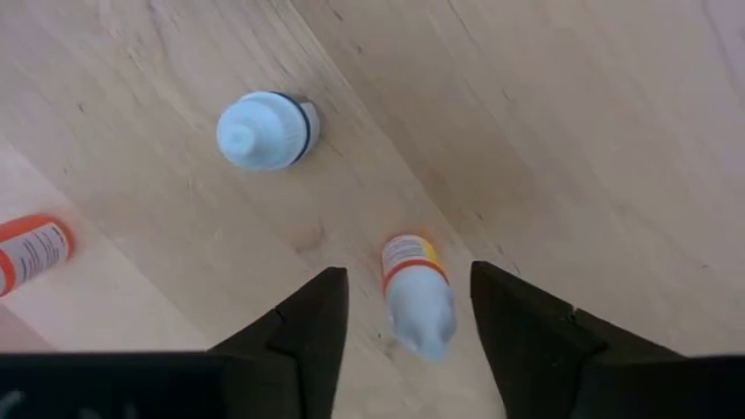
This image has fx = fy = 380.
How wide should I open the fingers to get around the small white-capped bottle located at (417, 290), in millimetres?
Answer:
Looks like 17 millimetres.
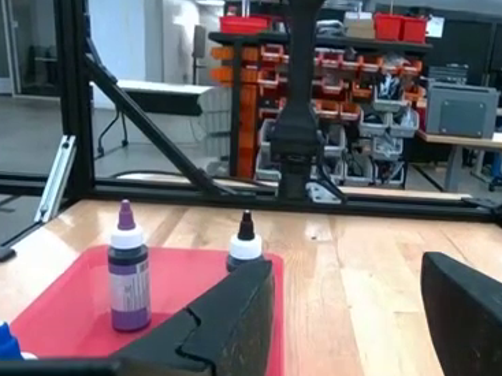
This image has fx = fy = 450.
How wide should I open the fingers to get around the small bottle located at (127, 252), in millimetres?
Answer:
Looks like 32 millimetres.
